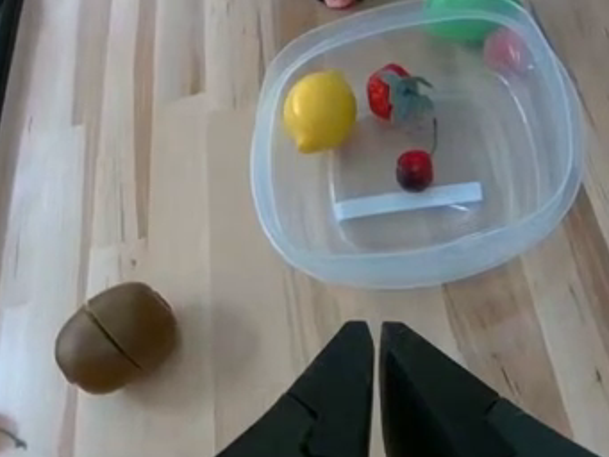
A sideways reach starts at the kiwi and ends at the tupperware. Which image direction is that, right or left? Right.
Looking from the camera, should the label 'the red strawberry near column 375, row 84 is on the left of the kiwi' be rejected? Yes.
Which would use up less space in a suitcase: the tupperware or the kiwi? The kiwi.
Which of the tupperware or the kiwi would leave more free room in a box after being packed? The kiwi.
